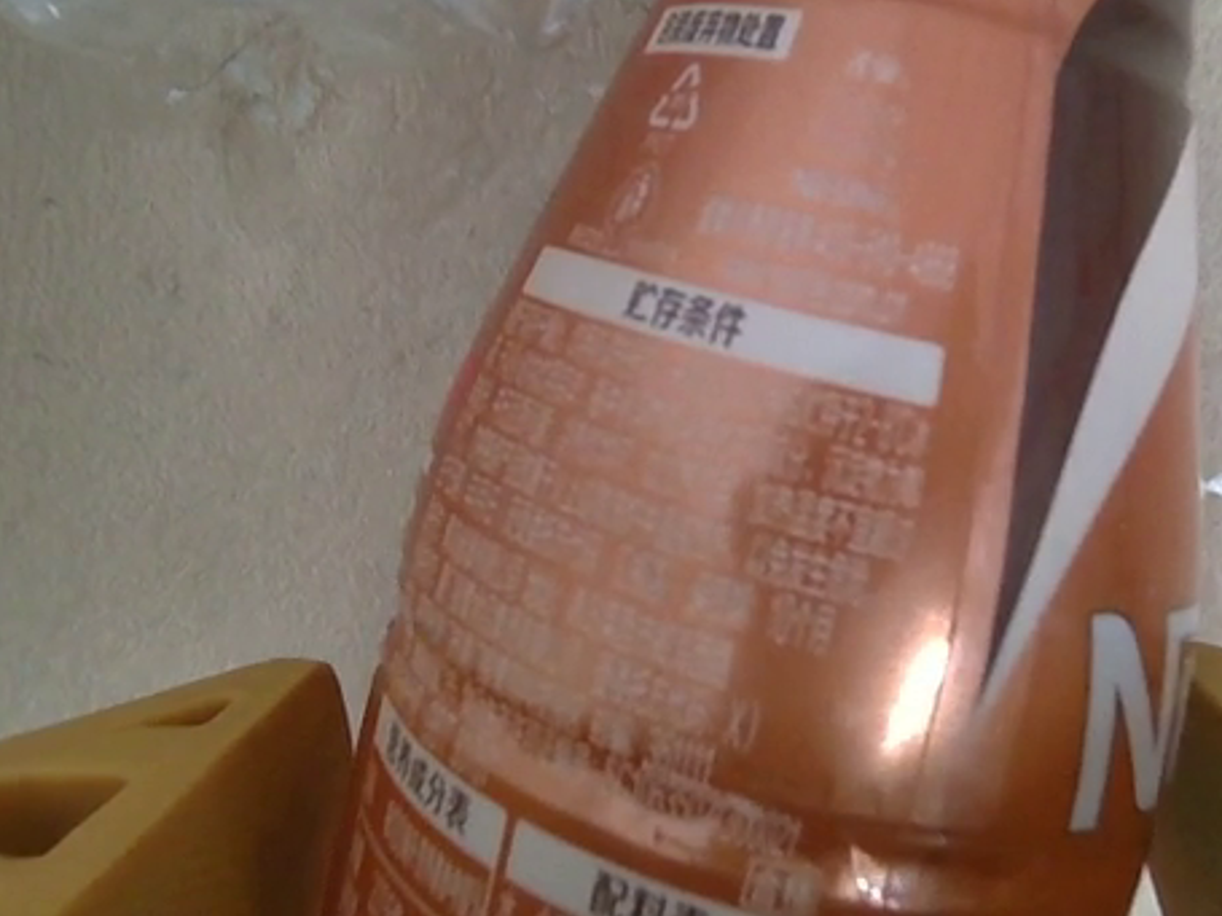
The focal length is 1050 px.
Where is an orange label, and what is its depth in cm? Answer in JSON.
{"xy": [809, 425], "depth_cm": 5.6}
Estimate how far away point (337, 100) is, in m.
0.112
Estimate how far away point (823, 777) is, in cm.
5.4
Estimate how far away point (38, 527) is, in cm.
12.6
